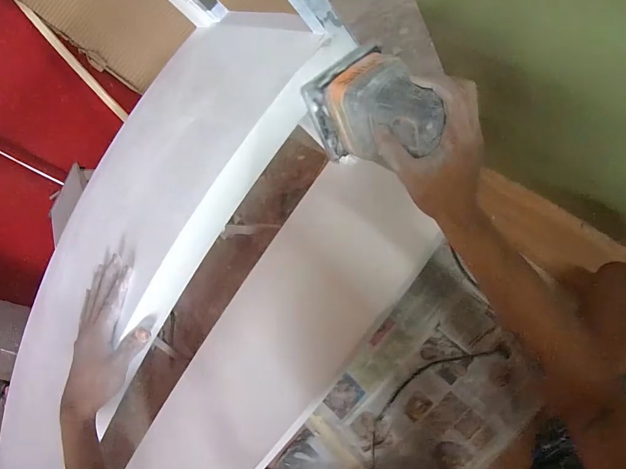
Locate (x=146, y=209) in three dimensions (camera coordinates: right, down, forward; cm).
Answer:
(-19.4, -2.7, 40.8)

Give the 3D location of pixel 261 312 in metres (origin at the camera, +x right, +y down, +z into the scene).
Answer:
(-0.122, 0.182, 0.866)

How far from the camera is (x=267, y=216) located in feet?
4.245

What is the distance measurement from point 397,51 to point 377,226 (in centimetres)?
85.7

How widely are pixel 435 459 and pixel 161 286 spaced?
2.248 ft

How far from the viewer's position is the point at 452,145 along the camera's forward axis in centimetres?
30.9

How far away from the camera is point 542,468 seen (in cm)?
39.3

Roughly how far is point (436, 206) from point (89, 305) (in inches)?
15.92

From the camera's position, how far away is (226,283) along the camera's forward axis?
1279 millimetres

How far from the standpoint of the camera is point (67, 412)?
1.003 ft

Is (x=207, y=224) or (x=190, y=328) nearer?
(x=207, y=224)

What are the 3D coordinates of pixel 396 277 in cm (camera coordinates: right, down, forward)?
(16.4, 8.5, 73.0)

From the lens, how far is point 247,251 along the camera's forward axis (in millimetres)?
1268

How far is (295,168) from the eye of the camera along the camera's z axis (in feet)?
4.306

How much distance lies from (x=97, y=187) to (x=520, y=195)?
0.849 m

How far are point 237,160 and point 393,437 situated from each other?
707 mm

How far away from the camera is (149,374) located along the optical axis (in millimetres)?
1306

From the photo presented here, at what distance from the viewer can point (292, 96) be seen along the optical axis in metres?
0.353

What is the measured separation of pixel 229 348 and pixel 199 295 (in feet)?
1.506
